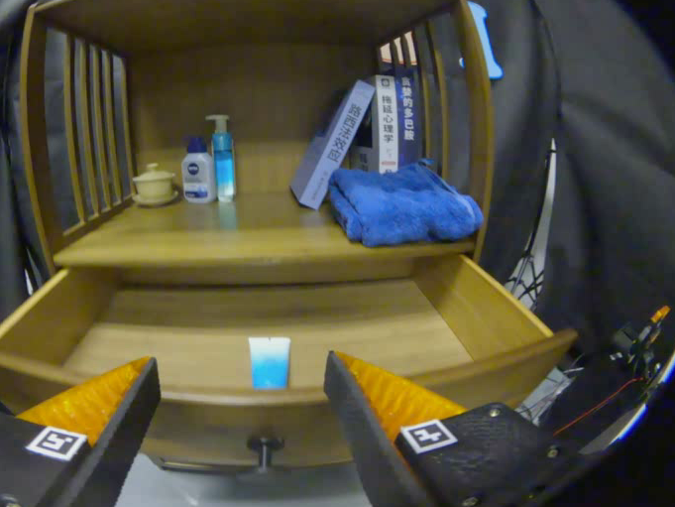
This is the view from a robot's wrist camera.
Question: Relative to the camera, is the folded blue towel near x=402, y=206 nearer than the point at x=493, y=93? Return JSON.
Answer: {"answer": true}

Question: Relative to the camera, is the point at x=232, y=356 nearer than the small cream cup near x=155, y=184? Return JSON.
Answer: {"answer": true}

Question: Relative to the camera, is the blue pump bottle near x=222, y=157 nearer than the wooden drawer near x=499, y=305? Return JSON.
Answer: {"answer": false}

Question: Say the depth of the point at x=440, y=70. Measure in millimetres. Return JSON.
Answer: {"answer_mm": 406}

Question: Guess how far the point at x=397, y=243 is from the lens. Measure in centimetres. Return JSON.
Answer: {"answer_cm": 38.8}

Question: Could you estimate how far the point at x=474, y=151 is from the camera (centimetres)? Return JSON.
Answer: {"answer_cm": 38.5}

